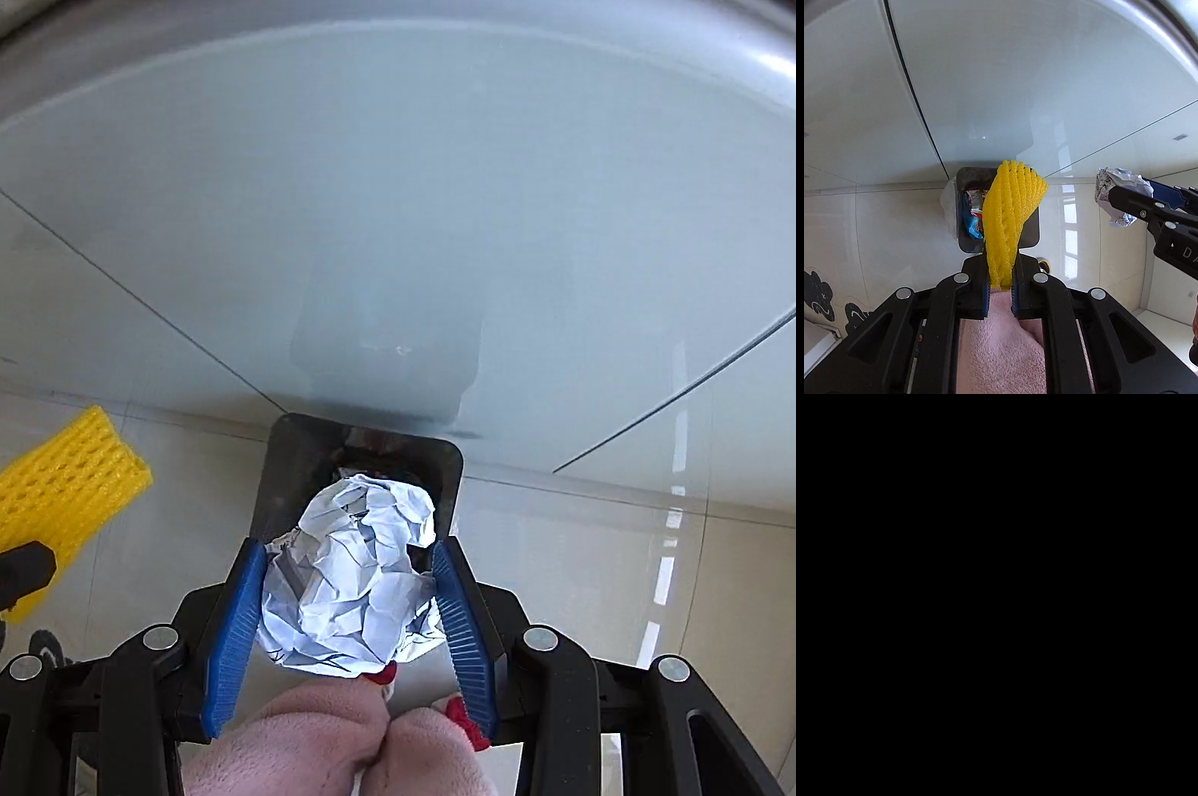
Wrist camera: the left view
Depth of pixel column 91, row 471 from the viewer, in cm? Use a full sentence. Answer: From the viewpoint of this photo, pixel column 91, row 471 is 13.4 centimeters away.
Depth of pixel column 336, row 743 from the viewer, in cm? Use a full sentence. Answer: From the viewpoint of this photo, pixel column 336, row 743 is 45.4 centimeters away.
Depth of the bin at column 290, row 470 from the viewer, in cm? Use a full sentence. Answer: From the viewpoint of this photo, the bin at column 290, row 470 is 51.0 centimeters away.
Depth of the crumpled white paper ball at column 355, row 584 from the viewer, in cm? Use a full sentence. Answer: From the viewpoint of this photo, the crumpled white paper ball at column 355, row 584 is 10.0 centimeters away.
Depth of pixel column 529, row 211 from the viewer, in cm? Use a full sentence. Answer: From the viewpoint of this photo, pixel column 529, row 211 is 15.1 centimeters away.
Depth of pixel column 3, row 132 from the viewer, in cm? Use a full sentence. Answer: From the viewpoint of this photo, pixel column 3, row 132 is 10.9 centimeters away.
